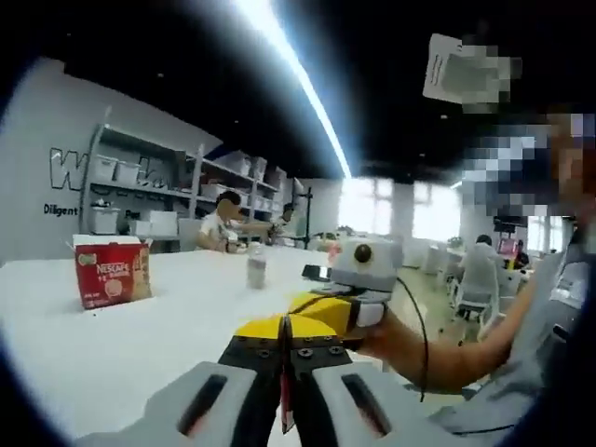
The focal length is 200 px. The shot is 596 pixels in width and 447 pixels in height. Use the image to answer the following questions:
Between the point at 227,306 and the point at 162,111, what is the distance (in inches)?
123.27

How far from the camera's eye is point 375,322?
16.2cm

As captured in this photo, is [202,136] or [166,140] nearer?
[166,140]

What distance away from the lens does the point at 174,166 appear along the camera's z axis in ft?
8.54

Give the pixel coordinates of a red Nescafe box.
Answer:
(112, 272)

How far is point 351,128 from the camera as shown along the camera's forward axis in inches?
116.16

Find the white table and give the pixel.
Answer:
(140, 354)

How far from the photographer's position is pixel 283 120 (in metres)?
2.94

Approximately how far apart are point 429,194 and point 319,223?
311.7cm

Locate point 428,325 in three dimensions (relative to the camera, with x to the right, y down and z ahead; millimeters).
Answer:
(1520, 1099, 1580)

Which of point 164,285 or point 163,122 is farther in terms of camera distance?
point 163,122

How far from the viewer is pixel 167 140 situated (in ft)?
7.84

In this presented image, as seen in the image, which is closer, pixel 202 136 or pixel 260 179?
pixel 202 136

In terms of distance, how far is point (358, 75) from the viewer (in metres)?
1.65

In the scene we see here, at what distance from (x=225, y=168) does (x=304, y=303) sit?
3.21 meters

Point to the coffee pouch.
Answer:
(283, 413)

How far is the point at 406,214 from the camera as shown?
438.3cm

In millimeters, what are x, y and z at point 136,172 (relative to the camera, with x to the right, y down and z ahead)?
(-1706, -588, 1602)

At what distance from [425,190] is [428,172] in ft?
1.73

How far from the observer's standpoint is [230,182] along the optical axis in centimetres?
371.6
